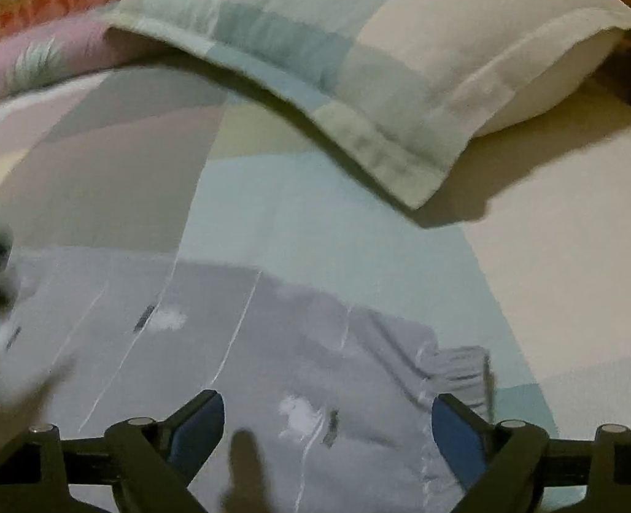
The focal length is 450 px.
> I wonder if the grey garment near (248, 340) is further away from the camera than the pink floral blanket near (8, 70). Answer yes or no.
No
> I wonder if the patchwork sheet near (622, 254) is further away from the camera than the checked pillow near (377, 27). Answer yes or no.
No
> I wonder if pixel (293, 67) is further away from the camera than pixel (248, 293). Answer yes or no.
Yes
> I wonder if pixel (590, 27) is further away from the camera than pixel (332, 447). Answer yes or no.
Yes
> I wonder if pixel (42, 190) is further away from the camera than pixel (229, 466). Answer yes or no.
Yes
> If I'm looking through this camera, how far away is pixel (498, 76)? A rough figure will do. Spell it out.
Two hundred seventy-one millimetres
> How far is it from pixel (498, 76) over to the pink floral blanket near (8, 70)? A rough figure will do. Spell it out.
Eight hundred thirty-nine millimetres
